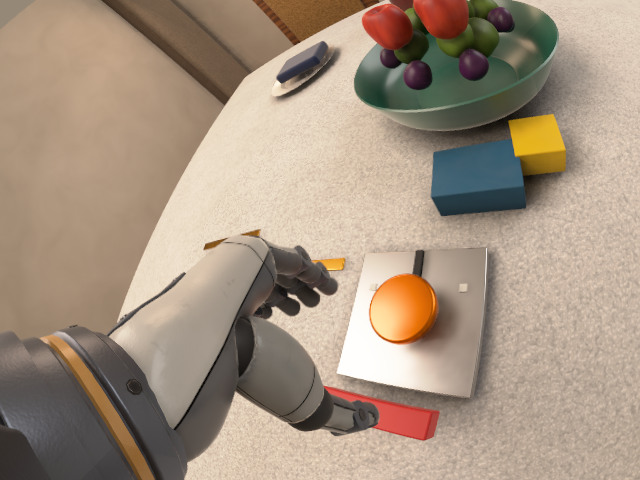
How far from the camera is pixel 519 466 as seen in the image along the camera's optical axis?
16.2 cm

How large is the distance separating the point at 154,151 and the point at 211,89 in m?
0.904

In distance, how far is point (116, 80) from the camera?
1869mm

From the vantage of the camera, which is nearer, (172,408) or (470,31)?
(172,408)

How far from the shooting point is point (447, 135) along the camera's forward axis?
39.1 cm

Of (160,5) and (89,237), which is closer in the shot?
(89,237)

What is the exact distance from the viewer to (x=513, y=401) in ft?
0.650

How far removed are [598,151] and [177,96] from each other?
9.716 feet

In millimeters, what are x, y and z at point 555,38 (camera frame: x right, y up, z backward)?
(298, 255, -231)

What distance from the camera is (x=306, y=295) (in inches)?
8.40

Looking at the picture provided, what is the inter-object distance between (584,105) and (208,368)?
0.483m

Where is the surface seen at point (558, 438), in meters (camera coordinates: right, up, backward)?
(0.201, -0.168, -0.154)

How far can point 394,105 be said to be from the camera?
45.4cm

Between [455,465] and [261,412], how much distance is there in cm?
25.7

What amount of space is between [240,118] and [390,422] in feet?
3.502

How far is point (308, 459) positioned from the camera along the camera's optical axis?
0.281 metres

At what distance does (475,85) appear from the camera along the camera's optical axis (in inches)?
15.39

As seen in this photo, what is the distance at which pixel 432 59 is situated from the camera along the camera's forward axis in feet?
1.548

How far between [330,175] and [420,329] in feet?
1.091

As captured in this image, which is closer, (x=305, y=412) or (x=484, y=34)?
(x=305, y=412)

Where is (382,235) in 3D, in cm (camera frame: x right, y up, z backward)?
(8.1, 0.6, -38.0)

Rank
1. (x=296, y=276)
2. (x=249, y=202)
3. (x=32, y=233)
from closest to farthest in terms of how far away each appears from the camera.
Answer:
1. (x=296, y=276)
2. (x=249, y=202)
3. (x=32, y=233)

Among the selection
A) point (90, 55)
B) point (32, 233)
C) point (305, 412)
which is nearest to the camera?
point (305, 412)
